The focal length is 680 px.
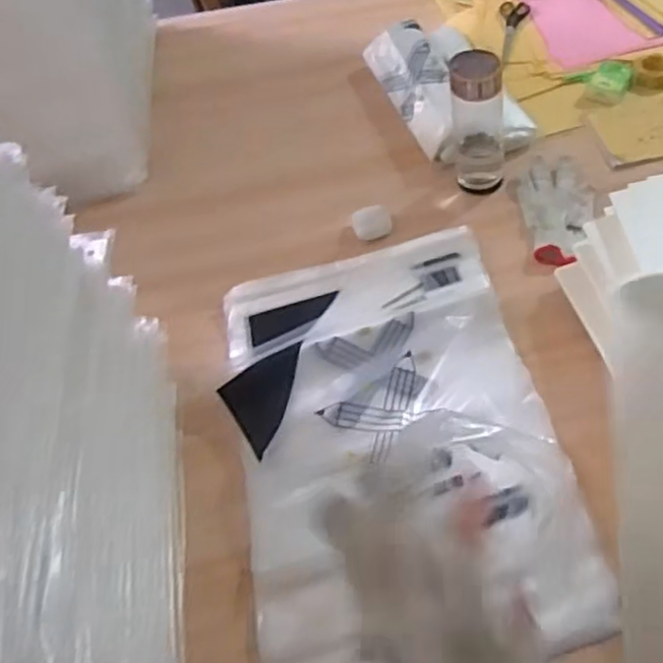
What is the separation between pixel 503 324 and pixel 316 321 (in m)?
0.212

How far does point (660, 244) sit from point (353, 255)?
1.244ft

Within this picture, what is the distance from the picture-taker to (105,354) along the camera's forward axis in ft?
2.041

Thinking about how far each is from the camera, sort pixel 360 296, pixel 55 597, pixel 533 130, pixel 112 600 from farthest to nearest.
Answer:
pixel 533 130 → pixel 360 296 → pixel 112 600 → pixel 55 597

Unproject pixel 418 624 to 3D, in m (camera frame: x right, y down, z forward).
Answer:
(0.050, 0.147, 0.371)

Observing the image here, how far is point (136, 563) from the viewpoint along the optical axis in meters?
0.604

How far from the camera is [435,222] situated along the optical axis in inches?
34.67

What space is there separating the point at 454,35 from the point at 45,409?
2.836ft

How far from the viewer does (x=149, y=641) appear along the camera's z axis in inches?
23.56

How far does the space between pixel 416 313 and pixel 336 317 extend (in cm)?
9.7

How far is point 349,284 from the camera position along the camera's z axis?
0.831m

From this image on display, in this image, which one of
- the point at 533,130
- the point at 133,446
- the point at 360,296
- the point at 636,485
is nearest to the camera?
the point at 636,485

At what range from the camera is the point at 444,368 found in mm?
721

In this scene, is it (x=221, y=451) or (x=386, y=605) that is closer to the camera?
(x=386, y=605)

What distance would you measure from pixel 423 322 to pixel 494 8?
66.3 centimetres

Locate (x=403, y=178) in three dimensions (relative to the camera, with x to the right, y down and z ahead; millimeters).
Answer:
(104, -214, 922)

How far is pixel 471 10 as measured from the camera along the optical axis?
1.123 metres

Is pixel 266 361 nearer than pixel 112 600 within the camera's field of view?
No

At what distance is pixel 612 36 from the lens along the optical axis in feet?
3.362

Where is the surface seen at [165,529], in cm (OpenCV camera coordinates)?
(-13.0, 16.4, 67.3)

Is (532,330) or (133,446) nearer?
(133,446)

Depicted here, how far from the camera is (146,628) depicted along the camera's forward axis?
1.968ft
